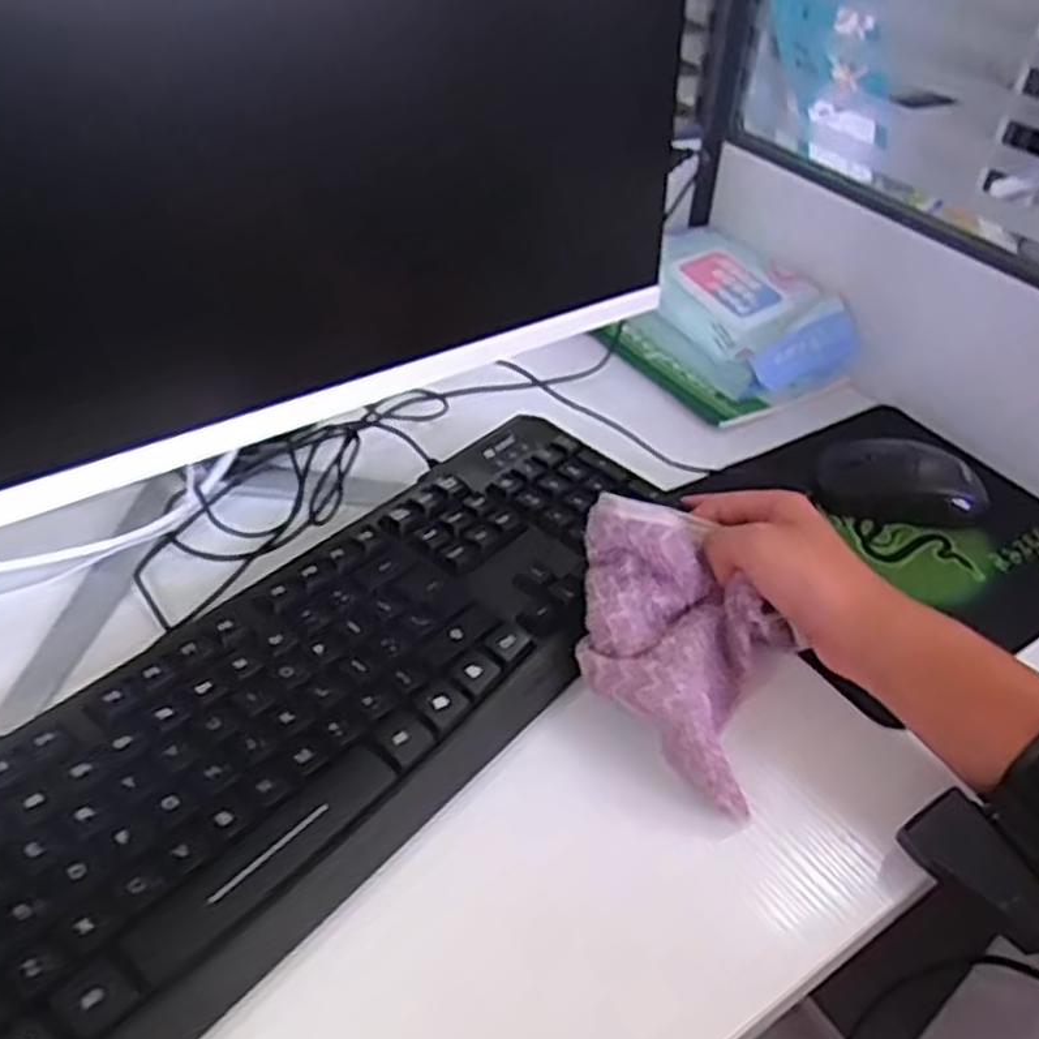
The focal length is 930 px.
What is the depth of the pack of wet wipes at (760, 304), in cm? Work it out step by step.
Edge pixels: (661, 264), (851, 362)
Actual span ≈ 16.5 cm
Apparent span = √((851 - 661)² + (362 - 264)²) = 214 px
Depth = focal length · actual span / apparent span = 930 · 16.5 / 214 = 71.7 cm
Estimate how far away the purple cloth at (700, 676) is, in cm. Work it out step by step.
Edge pixels: (715, 525), (717, 806)
Actual span ≈ 13.4 cm
Apparent span = √((717 - 715)² + (806 - 525)²) = 281 px
Depth = focal length · actual span / apparent span = 930 · 13.4 / 281 = 44.3 cm
